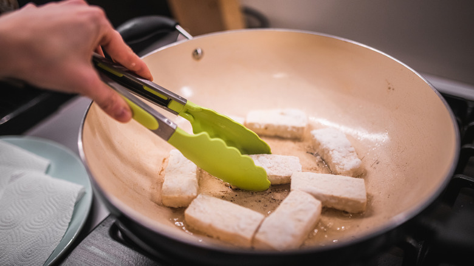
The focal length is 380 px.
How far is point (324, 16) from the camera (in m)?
0.45
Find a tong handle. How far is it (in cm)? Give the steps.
Location: (140, 84)
Endpoints: (92, 59), (182, 109)
Span in the image = sqrt((182 - 92)^2 + (109 - 59)^2) = 103 px
Physical span ≈ 7.8 cm
Distance = focal length * physical span / span in the image = 380 * 7.8 / 103 = 28.8 cm
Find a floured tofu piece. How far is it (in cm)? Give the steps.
Location: (223, 220)
Endpoints: (186, 209), (256, 229)
Span in the image = sqrt((256 - 186)^2 + (229 - 209)^2) = 73 px
Physical span ≈ 5.0 cm
Distance = focal length * physical span / span in the image = 380 * 5.0 / 73 = 26.0 cm
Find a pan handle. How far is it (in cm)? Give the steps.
Location: (150, 31)
Endpoints: (120, 33), (189, 34)
Span in the image = sqrt((189 - 120)^2 + (34 - 33)^2) = 69 px
Physical span ≈ 6.9 cm
Distance = focal length * physical span / span in the image = 380 * 6.9 / 69 = 38.0 cm
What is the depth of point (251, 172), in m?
0.28
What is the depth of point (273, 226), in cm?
24.8
